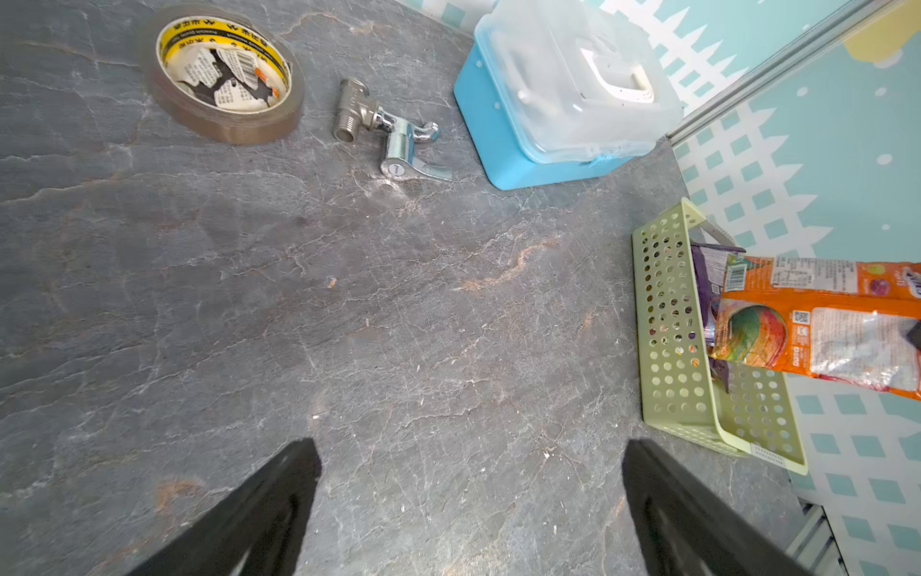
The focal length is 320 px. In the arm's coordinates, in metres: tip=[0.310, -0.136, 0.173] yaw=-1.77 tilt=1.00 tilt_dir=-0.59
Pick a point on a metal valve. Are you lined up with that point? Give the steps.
Metal valve: pixel (360, 111)
Spot straight below the gripper: (347, 445)
Offset right in the image ≈ -0.029 m (as if seen from straight overhead; perspective puts the point's pixel right of the landing spot)
Offset up in the image ≈ 0.252 m
Image right, in the arm's axes = (cos(yaw), sin(yaw)) = (cos(-1.77), sin(-1.77)) = (-0.198, -0.980)
Image up, in the arm's axes = (-sin(yaw), cos(yaw)) = (0.980, -0.198)
Move = offset right × image right + offset up × image up = -0.029 × (-0.198, -0.980) + 0.252 × (0.980, -0.198) = (0.253, -0.021) m
Goal = tip + move = (0.310, -0.136) + (0.253, -0.021) = (0.563, -0.157) m
Distance to move = √(0.253² + (-0.021)²) = 0.254 m
Lined up (within 0.02 m)? 0.254 ≥ 0.02, so no
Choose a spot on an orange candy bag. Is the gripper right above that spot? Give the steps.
Orange candy bag: pixel (813, 317)
Spot straight below the gripper: (347, 445)
Offset right in the image ≈ 0.428 m
Offset up in the image ≈ 0.108 m
Image right, in the arm's axes = (cos(yaw), sin(yaw)) = (cos(-1.77), sin(-1.77)) = (-0.198, -0.980)
Image up, in the arm's axes = (-sin(yaw), cos(yaw)) = (0.980, -0.198)
Move = offset right × image right + offset up × image up = 0.428 × (-0.198, -0.980) + 0.108 × (0.980, -0.198) = (0.021, -0.441) m
Goal = tip + move = (0.310, -0.136) + (0.021, -0.441) = (0.331, -0.577) m
Distance to move = √(0.021² + (-0.441)²) = 0.441 m
Lined up (within 0.02 m)? 0.441 ≥ 0.02, so no
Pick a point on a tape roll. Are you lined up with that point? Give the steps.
Tape roll: pixel (183, 27)
Spot straight below the gripper: (347, 445)
Offset right in the image ≈ -0.157 m
Offset up in the image ≈ 0.260 m
Image right, in the arm's axes = (cos(yaw), sin(yaw)) = (cos(-1.77), sin(-1.77)) = (-0.198, -0.980)
Image up, in the arm's axes = (-sin(yaw), cos(yaw)) = (0.980, -0.198)
Move = offset right × image right + offset up × image up = -0.157 × (-0.198, -0.980) + 0.260 × (0.980, -0.198) = (0.286, 0.102) m
Goal = tip + move = (0.310, -0.136) + (0.286, 0.102) = (0.596, -0.034) m
Distance to move = √(0.286² + 0.102²) = 0.304 m
Lined up (within 0.02 m)? 0.304 ≥ 0.02, so no
